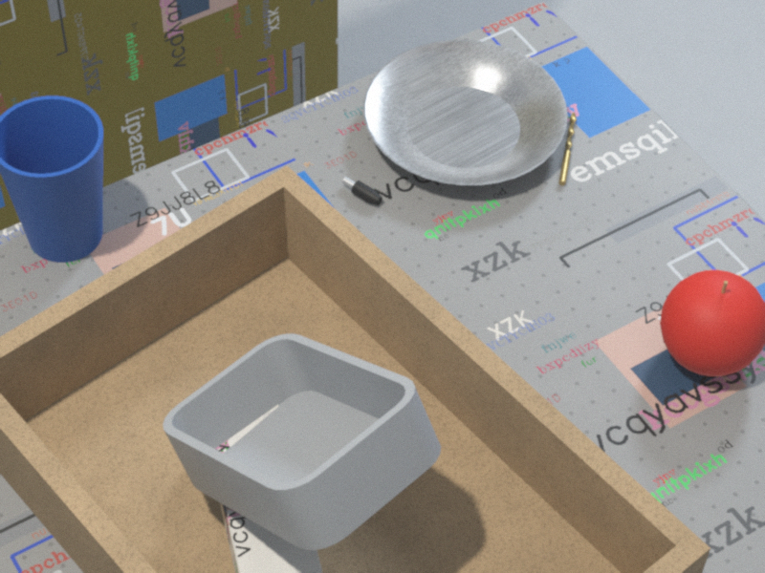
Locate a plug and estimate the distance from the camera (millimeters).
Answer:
[363, 191], 1205 millimeters

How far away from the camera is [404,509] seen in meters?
1.049

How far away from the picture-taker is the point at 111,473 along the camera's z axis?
1.061 metres

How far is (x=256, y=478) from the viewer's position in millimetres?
916

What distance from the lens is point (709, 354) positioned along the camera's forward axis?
3.548 ft

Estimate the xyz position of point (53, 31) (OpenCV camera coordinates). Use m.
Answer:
(-0.300, -0.233, 1.549)

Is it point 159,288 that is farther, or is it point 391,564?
point 159,288

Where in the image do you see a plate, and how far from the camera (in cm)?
(465, 112), 126.4 cm

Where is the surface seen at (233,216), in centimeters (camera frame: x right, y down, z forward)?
(-9.6, -4.6, 110.1)

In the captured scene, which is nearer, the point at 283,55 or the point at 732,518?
the point at 732,518

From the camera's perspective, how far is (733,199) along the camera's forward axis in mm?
1221

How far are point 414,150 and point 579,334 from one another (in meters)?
0.195

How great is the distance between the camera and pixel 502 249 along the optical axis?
1.186 meters

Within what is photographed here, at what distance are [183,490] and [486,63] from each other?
1.392ft

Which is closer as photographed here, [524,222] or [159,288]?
[159,288]

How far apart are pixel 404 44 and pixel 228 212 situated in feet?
4.234

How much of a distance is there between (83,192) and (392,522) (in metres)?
0.299

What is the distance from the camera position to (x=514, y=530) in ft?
3.416

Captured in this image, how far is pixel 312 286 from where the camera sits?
1.158 meters
